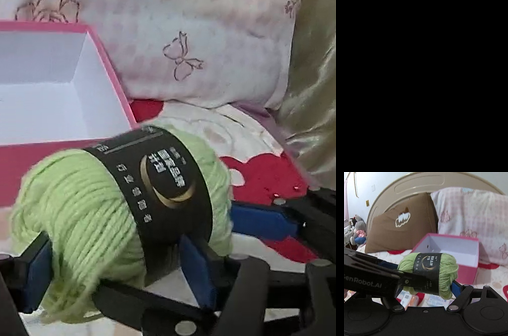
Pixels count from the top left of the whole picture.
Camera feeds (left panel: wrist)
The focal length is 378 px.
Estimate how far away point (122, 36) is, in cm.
53.2
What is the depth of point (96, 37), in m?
0.478
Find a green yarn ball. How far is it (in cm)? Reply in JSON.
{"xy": [108, 213], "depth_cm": 13.8}
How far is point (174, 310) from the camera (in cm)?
12.2
